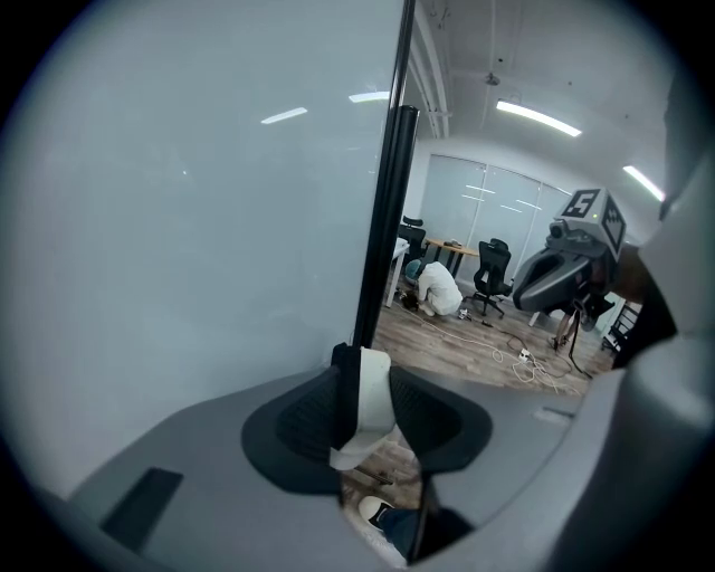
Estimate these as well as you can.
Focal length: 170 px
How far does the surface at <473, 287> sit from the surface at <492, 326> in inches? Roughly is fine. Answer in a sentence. The segment joining the surface at <492, 326> and the surface at <473, 287> has a length of 57 inches.
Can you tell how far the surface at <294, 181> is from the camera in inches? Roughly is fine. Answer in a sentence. The distance from the camera to the surface at <294, 181> comes out to 2 inches.
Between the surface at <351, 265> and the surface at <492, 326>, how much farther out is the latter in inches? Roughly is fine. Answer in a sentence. Subtracting the depth of the surface at <351, 265> from that of the surface at <492, 326> gives 72 inches.
